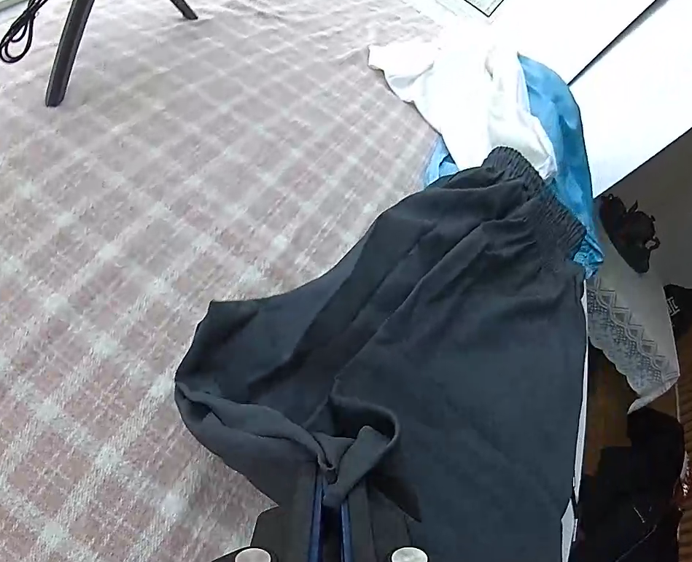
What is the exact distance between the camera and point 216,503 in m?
0.204

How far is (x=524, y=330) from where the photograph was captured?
346mm

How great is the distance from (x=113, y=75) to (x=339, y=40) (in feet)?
1.160

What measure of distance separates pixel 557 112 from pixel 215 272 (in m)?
0.552

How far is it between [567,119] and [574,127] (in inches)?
0.81

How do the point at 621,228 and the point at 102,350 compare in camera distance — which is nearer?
the point at 102,350

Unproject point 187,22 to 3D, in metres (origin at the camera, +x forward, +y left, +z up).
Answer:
(0.439, 0.178, 0.311)

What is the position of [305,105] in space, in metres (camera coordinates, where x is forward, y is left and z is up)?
(0.441, 0.040, 0.185)

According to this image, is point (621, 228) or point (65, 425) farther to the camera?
point (621, 228)

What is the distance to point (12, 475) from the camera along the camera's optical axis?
15.8cm

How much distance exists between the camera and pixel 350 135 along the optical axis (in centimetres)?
44.7

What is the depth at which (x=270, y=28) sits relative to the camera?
51.5cm

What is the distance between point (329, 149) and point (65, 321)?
0.936ft

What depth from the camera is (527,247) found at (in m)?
0.396

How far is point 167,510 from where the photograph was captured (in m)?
0.189

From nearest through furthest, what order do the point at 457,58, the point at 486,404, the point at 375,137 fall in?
the point at 486,404 < the point at 375,137 < the point at 457,58

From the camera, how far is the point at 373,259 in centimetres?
30.9

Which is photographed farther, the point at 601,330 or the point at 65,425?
the point at 601,330

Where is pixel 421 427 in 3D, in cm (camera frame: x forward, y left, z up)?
(25.2, -4.5, -8.6)

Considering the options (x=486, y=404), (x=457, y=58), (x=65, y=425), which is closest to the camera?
(x=65, y=425)

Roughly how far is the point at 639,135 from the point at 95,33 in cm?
86.9

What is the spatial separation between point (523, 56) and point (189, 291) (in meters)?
0.659

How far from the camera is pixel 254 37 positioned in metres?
0.481
